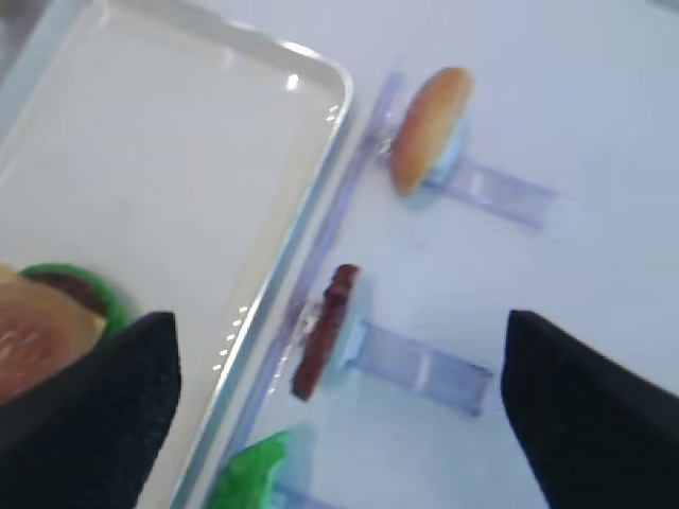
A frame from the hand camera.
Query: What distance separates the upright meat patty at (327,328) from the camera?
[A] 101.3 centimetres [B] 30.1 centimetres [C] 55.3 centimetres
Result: B
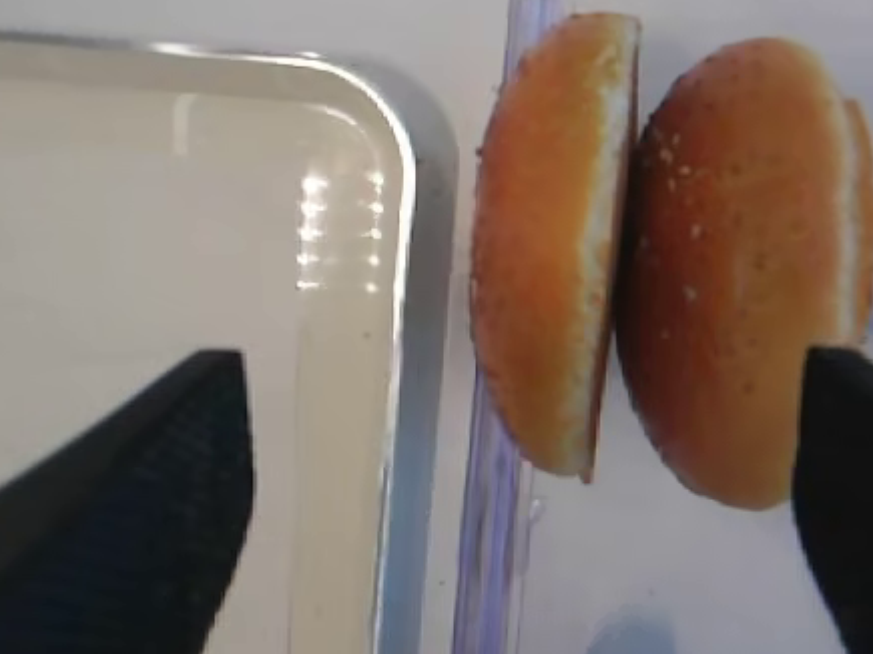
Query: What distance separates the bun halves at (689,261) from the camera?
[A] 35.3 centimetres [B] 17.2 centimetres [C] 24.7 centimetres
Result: B
